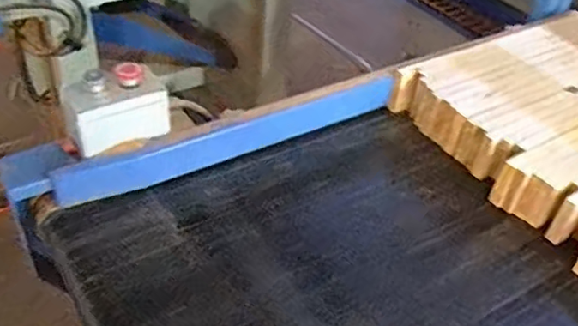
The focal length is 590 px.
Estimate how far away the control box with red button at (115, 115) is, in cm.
81.3
